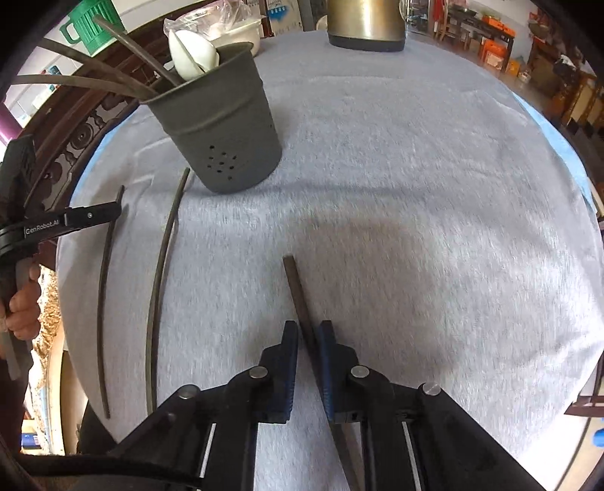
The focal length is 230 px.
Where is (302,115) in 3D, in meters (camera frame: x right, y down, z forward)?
(-0.003, -0.161, 0.211)

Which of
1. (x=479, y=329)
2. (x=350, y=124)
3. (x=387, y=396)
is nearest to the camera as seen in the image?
(x=387, y=396)

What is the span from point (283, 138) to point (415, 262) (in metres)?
0.164

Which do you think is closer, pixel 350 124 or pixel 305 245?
pixel 305 245

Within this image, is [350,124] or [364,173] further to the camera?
[350,124]

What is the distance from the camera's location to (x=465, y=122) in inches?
7.34

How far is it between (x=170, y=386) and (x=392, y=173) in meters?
0.241

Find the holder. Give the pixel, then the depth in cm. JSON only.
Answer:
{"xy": [223, 125], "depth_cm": 12.5}

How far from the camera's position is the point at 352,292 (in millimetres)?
142

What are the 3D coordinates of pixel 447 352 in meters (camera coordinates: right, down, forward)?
(0.090, 0.055, 0.120)

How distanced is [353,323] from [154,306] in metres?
0.152

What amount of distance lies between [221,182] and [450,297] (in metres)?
0.189

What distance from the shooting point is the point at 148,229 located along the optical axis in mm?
186

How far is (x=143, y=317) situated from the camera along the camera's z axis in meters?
0.156

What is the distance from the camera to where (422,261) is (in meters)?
0.141

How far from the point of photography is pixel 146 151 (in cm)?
24.2

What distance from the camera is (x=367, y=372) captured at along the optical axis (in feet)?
0.260

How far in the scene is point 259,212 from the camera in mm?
170
